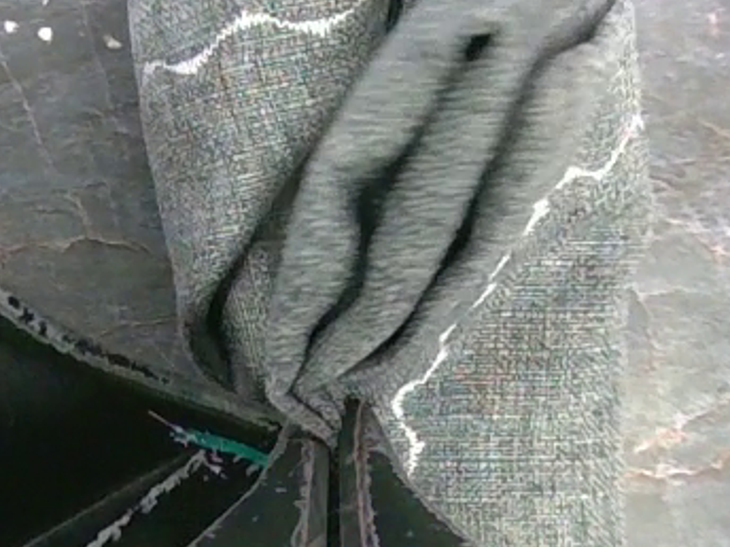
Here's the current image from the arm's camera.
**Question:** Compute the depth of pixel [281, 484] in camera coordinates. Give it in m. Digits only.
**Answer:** 0.106

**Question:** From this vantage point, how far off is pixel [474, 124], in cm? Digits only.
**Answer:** 14.7

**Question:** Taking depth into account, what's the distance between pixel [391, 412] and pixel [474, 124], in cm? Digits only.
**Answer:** 5.2

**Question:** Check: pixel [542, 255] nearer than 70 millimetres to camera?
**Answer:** no

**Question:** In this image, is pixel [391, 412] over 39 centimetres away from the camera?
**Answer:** no

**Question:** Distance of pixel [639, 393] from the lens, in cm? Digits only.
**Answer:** 18.4

